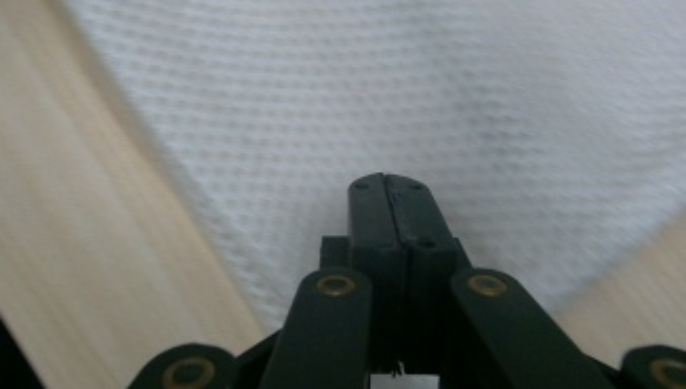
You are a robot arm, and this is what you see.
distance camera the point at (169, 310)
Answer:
12.3 centimeters.
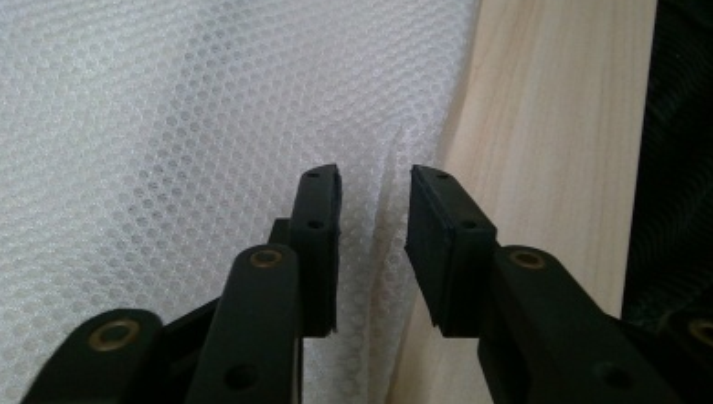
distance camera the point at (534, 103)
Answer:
13.6 centimeters.
